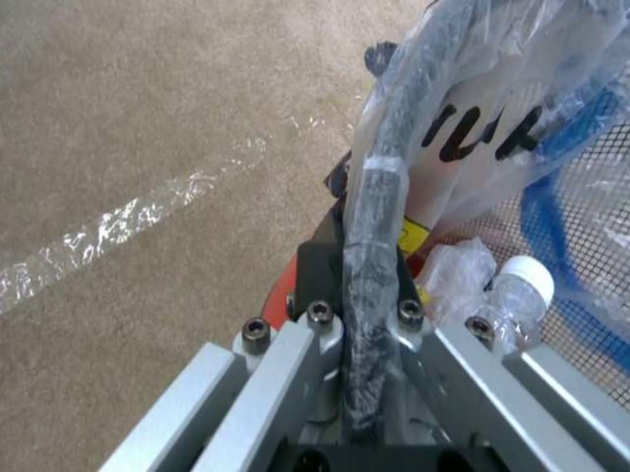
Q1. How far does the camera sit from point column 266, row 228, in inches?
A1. The depth is 21.1 in.

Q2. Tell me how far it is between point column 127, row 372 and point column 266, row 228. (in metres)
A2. Around 0.247 m.

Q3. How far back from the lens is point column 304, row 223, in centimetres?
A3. Its depth is about 56.1 cm.

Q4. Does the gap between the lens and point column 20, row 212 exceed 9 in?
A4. yes

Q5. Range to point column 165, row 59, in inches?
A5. Roughly 24.0 in.

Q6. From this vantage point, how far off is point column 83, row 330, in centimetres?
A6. 39.5 cm, roughly.

